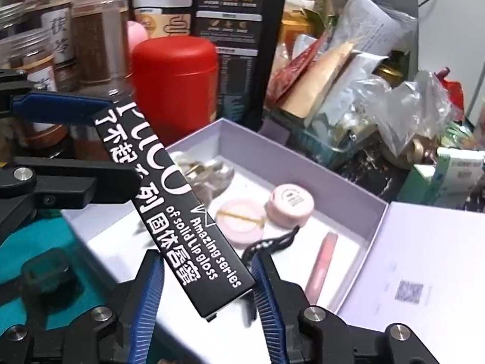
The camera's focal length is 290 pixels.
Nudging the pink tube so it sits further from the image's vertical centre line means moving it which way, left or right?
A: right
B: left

A: right

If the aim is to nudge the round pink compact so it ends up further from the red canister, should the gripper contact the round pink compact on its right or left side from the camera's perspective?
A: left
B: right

A: left

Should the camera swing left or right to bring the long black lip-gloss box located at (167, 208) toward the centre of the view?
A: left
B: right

A: left

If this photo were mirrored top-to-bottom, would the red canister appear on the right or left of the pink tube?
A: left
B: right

A: left

